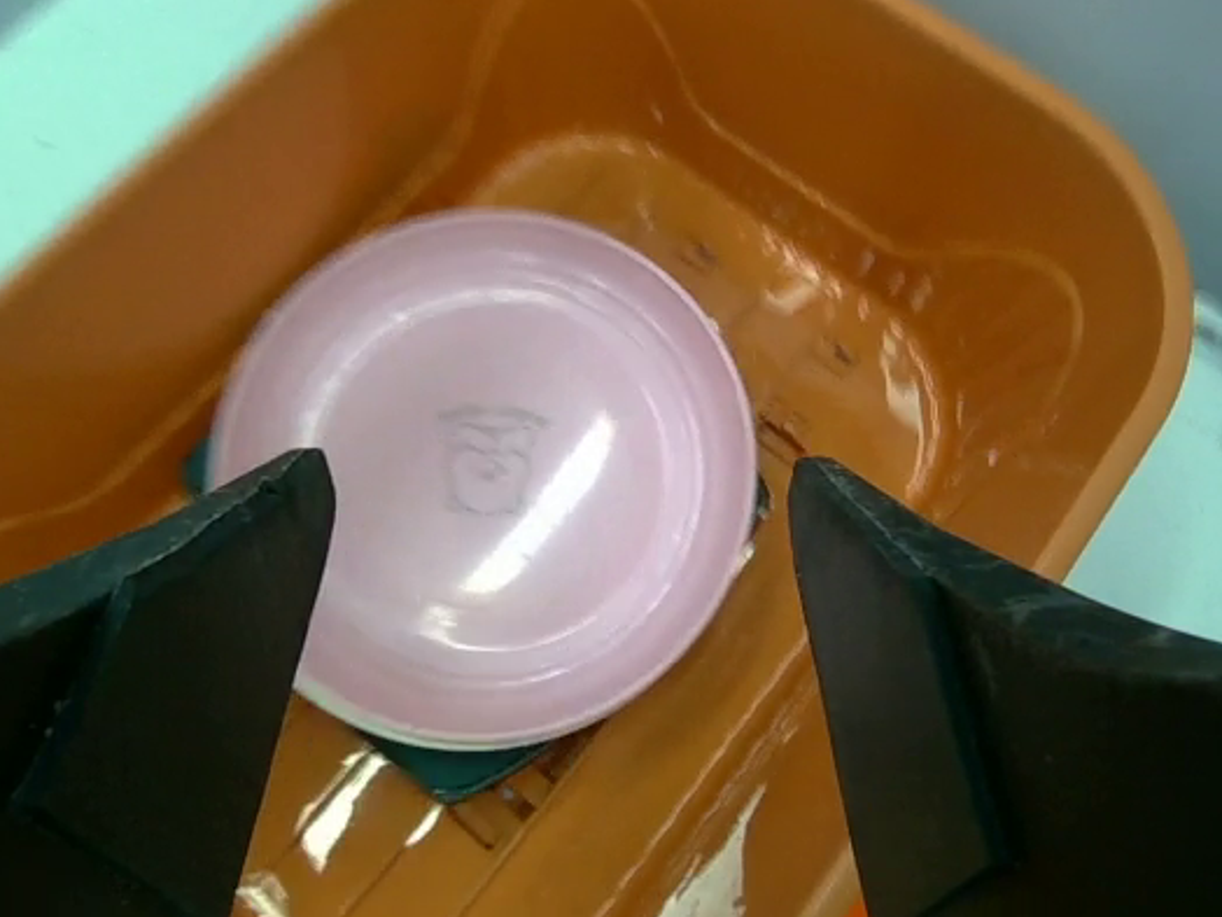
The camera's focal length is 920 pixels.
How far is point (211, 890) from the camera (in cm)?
10.5
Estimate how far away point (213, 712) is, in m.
0.104
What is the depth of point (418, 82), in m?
0.354
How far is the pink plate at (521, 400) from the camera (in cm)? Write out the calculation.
Real span ~ 18.9 cm
Edge pixels: (396, 227), (592, 719)
Apparent span = sqrt((592 - 396)**2 + (719 - 227)**2) = 530 px
Depth = focal length * real span / apparent span = 920 * 18.9 / 530 = 32.8 cm
